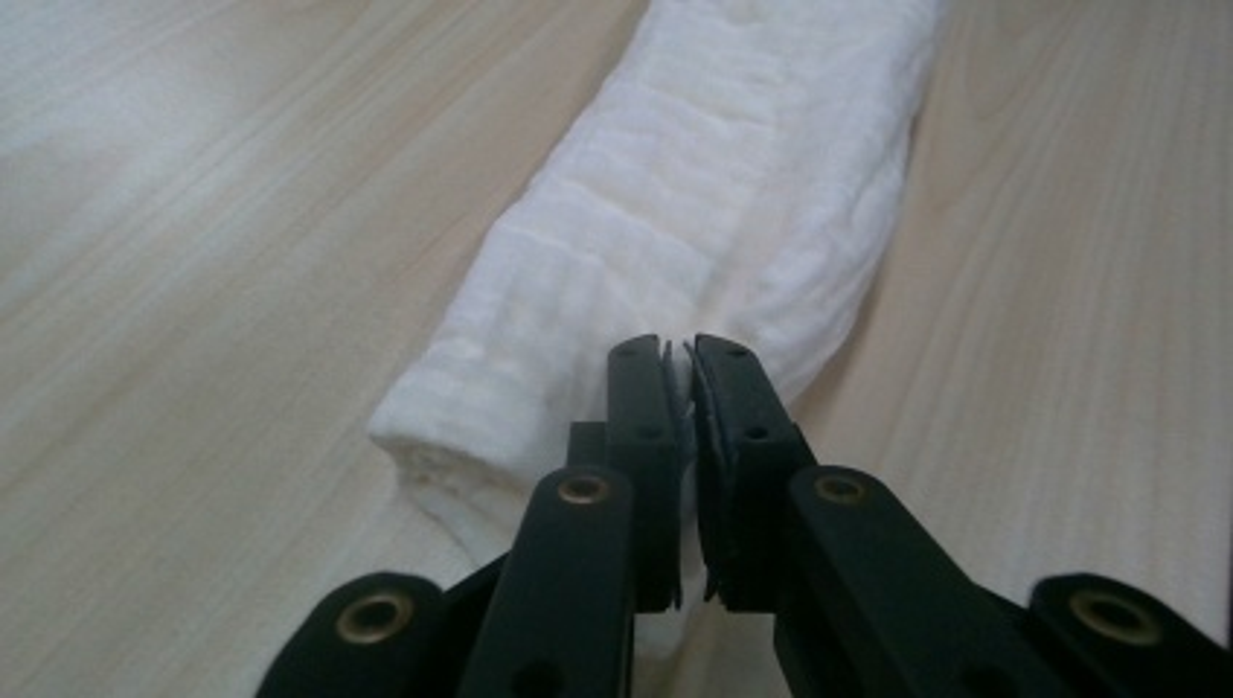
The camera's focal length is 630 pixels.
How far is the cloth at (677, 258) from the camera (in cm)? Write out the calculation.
Physical size ~ 7.3 cm
Endpoints: (544, 164), (825, 362)
Apparent size = sqrt((825 - 544)**2 + (362 - 164)**2) = 344 px
Depth = focal length * physical size / apparent size = 630 * 7.3 / 344 = 13.4 cm
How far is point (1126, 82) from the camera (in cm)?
18.4
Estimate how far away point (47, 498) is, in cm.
10.7
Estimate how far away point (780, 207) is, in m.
0.138
